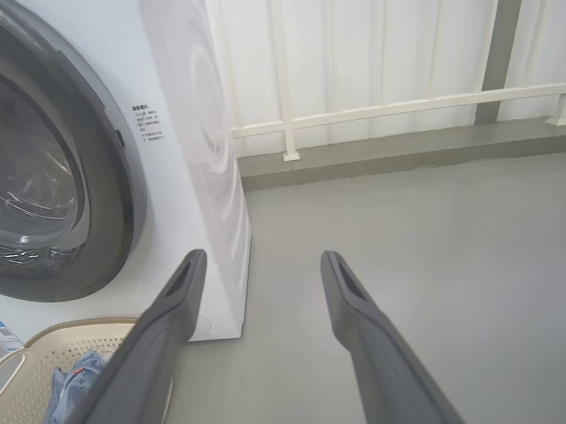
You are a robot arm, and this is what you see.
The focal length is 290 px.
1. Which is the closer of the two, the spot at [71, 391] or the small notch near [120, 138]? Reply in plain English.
That would be the small notch near [120, 138].
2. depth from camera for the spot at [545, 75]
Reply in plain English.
123.6 centimeters from the camera.
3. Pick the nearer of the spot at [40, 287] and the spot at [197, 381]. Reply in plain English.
The spot at [40, 287] is nearer the lens.
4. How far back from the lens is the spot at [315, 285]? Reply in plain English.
Around 75.7 centimeters.
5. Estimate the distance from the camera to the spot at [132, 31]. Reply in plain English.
Estimated at 32.8 centimeters.
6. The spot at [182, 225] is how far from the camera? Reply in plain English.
Roughly 45.3 centimeters from the viewpoint.
